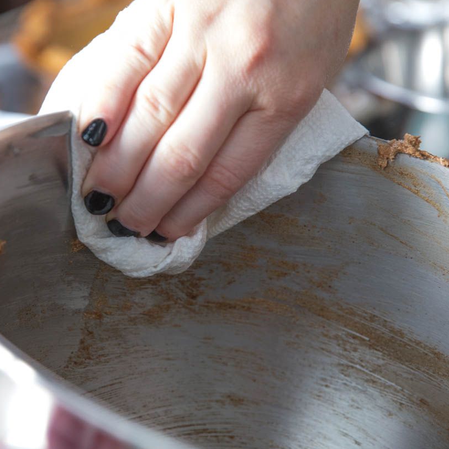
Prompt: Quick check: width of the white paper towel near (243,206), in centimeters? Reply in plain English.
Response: From the image, the width of the white paper towel near (243,206) is estimated at 14.0 centimeters.

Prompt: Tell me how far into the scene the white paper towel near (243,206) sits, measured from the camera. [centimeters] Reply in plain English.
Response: The distance between the lens and the white paper towel near (243,206) is 58.0 centimeters.

